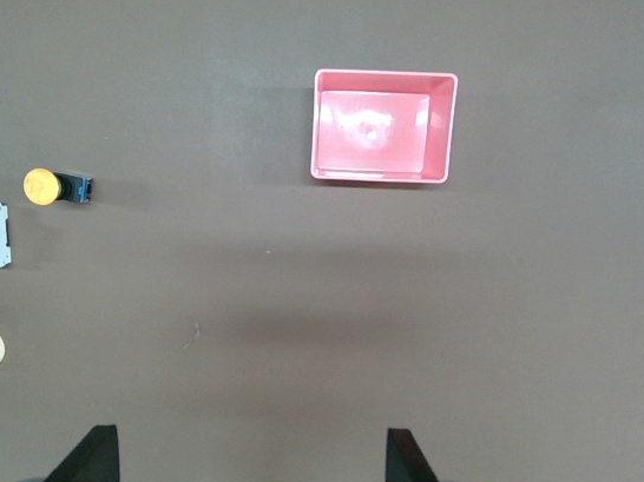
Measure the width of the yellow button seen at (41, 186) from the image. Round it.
4 cm.
